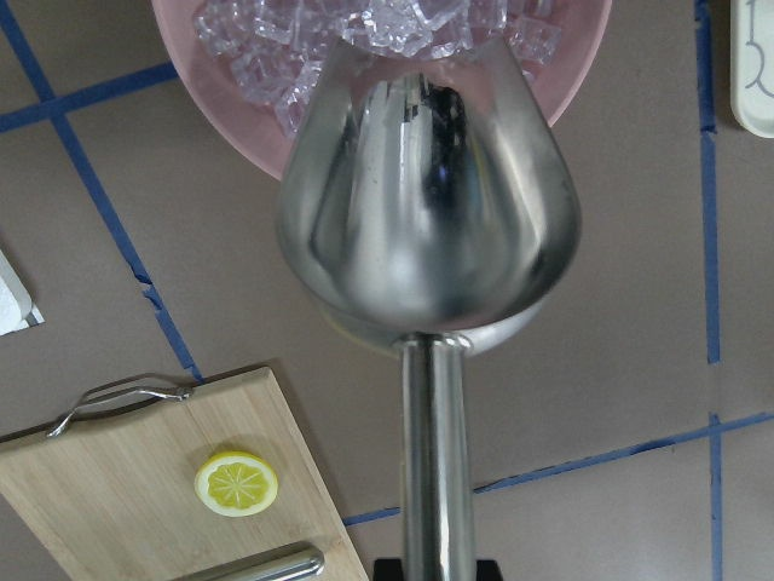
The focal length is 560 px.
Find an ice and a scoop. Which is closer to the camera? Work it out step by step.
Ice: at (533, 39), depth: about 28.0 cm
Scoop: at (428, 226), depth: about 11.7 cm
Comparison: 11.7 < 28.0
Answer: scoop
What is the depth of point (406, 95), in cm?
12.2
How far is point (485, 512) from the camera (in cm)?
51.4
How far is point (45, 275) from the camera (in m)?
0.385
